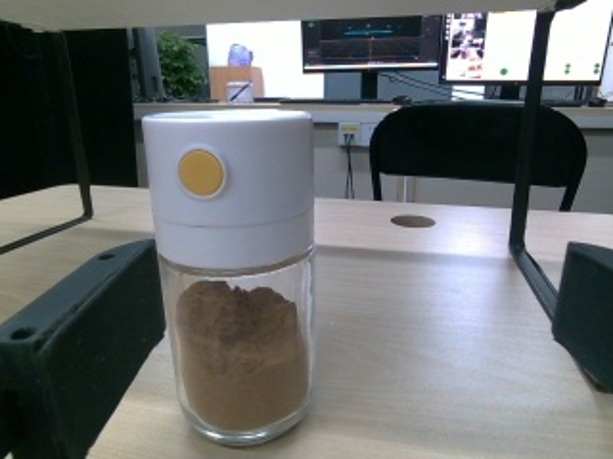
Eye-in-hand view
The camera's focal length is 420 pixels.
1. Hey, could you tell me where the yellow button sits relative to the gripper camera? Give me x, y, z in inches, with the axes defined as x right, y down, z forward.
-1.4, -0.7, 4.9
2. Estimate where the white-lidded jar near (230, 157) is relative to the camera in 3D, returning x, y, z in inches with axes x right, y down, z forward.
-1.0, -0.8, 4.9
